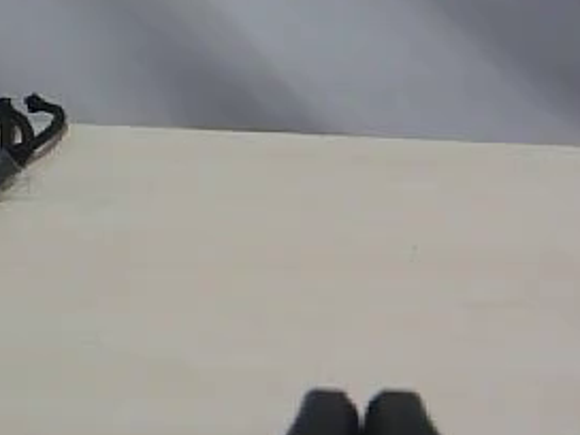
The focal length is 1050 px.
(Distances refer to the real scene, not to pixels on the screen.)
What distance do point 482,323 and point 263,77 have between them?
53.2 cm

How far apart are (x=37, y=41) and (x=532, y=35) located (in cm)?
47.7

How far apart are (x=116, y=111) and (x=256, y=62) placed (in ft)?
0.530

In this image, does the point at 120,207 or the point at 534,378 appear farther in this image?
the point at 120,207

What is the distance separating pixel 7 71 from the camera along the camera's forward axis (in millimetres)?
1064

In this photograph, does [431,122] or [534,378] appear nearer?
[534,378]

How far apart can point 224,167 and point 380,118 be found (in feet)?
1.101

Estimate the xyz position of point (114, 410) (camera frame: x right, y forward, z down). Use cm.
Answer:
(-7.5, 45.7, 8.3)

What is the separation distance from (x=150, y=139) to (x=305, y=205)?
5.79 inches

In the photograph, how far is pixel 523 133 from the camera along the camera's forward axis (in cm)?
95.0

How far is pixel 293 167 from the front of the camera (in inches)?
26.50

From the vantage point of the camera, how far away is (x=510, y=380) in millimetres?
466

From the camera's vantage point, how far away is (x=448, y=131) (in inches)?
38.13

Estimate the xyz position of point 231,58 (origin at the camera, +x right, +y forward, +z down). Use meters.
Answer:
(-0.055, 0.991, -0.150)

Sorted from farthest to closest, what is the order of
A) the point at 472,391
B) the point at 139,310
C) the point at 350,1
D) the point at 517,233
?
the point at 350,1, the point at 517,233, the point at 139,310, the point at 472,391

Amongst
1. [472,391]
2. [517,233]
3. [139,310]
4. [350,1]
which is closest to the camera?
[472,391]

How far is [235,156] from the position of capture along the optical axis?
0.689 m

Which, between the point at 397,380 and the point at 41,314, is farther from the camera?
the point at 41,314

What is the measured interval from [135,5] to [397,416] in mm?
923

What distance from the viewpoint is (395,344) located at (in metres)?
0.493

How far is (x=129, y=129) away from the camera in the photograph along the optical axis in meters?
0.733

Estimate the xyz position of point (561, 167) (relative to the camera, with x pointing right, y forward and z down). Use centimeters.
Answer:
(17.3, 66.2, -3.2)

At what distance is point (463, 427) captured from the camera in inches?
17.28
